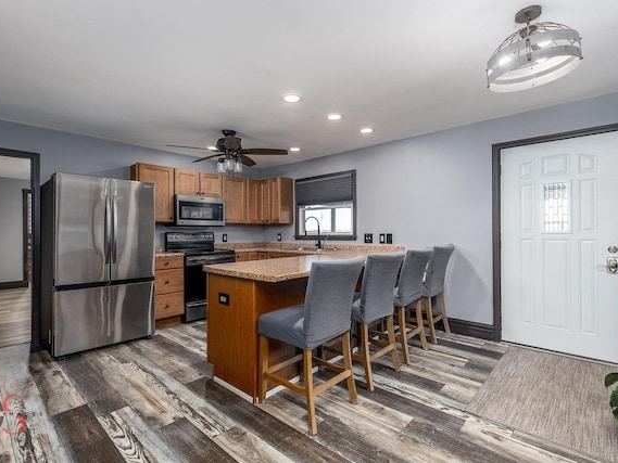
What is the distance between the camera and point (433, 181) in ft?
13.0

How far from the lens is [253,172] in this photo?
19.4 feet

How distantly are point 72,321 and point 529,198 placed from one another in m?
4.61

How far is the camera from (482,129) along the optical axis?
143 inches

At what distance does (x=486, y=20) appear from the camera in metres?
1.86

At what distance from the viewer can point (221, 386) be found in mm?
2442

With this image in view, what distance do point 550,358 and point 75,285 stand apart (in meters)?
4.49

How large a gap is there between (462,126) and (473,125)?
109mm

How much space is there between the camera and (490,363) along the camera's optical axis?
2.96 meters

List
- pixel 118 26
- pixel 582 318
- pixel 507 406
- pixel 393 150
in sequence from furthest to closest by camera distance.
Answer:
1. pixel 393 150
2. pixel 582 318
3. pixel 507 406
4. pixel 118 26

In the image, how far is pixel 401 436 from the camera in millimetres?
1893

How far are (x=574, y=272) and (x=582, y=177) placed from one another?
881 mm

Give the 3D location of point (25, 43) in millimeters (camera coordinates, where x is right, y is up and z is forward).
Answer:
(-1736, 1149, 1950)

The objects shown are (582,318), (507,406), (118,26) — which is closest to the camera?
(118,26)

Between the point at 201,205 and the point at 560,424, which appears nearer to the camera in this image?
the point at 560,424

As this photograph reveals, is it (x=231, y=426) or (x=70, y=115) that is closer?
(x=231, y=426)

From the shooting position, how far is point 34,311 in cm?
344

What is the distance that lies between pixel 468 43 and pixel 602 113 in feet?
5.96

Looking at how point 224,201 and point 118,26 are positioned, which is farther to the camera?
point 224,201

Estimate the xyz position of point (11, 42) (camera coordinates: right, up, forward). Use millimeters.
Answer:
(-1809, 1147, 1934)

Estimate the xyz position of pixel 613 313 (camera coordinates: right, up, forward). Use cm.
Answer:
(265, -72, 299)

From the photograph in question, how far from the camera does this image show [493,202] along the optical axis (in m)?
3.53

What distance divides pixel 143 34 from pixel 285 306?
1.98m
